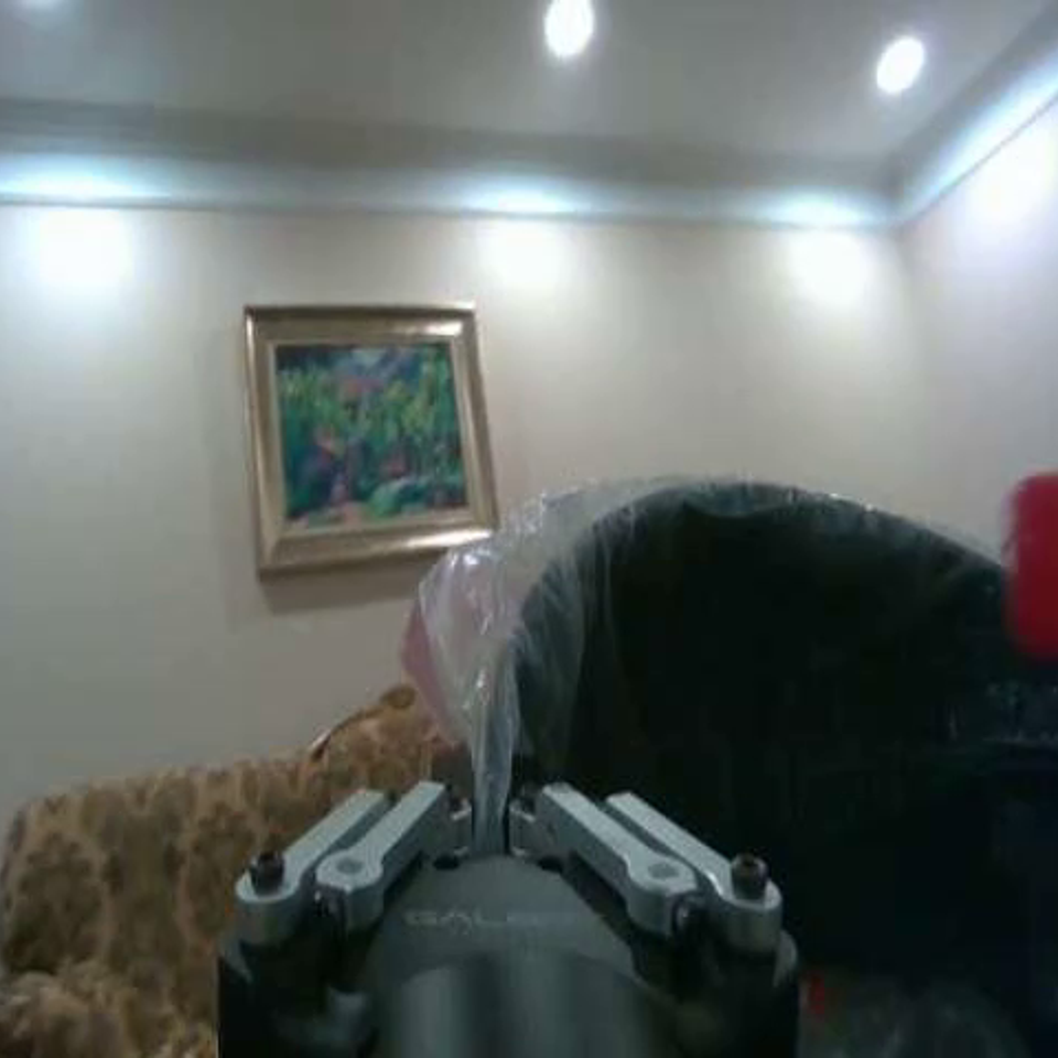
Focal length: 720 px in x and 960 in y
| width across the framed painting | 2.5 feet |
